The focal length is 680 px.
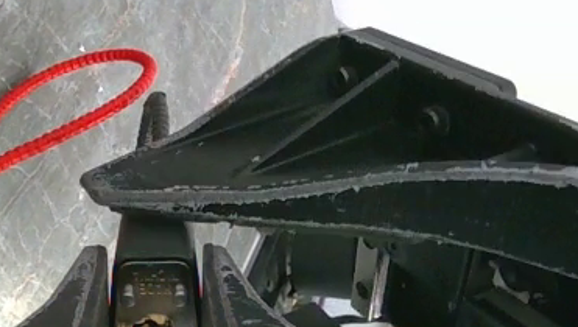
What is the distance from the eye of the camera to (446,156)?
16.1cm

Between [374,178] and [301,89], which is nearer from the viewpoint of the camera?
[374,178]

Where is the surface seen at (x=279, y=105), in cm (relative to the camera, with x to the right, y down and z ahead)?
(-0.3, -1.5, 17.6)

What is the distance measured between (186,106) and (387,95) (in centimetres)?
26.5

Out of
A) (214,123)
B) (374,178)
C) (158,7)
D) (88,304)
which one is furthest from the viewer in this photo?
(158,7)

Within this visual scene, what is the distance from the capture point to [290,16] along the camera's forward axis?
1.940 feet

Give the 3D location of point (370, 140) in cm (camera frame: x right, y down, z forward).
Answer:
(1.8, -0.5, 16.5)

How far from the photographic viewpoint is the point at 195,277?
0.398 ft

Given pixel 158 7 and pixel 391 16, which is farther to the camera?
pixel 391 16

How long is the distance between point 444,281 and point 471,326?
1.3 cm

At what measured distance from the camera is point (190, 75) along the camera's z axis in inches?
16.62

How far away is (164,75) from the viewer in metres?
0.39

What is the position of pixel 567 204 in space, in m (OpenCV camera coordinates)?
(0.049, 0.007, 0.131)

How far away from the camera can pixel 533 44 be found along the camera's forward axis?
28.84 inches

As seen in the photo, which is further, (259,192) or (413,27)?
(413,27)

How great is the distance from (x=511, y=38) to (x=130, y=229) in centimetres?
66.2

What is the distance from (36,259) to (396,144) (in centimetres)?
18.8

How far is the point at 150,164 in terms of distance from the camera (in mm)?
156

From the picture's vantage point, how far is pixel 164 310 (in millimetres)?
109

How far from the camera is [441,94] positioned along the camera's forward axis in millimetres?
160

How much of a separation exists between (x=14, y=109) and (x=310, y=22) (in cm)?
41.1

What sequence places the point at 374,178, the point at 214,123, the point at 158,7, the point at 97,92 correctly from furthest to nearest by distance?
the point at 158,7 → the point at 97,92 → the point at 214,123 → the point at 374,178
